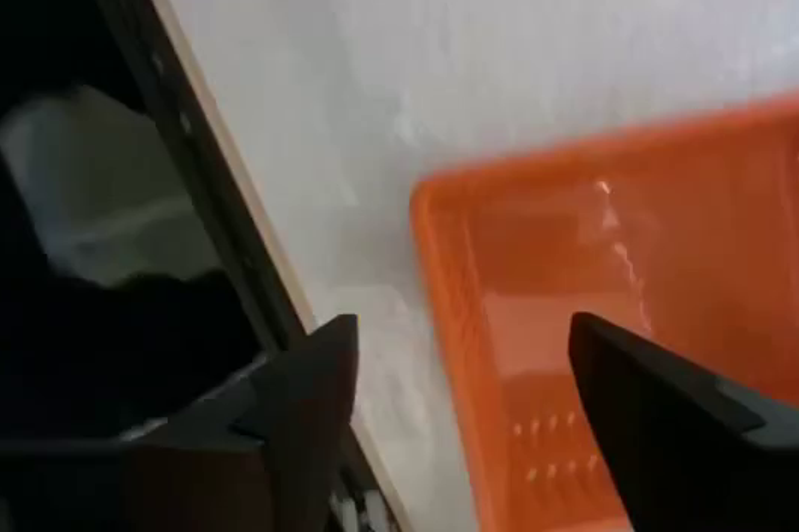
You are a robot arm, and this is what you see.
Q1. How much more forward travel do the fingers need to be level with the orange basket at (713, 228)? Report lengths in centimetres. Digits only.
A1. 9.7

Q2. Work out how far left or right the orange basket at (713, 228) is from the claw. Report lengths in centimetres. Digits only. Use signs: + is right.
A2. 10.6

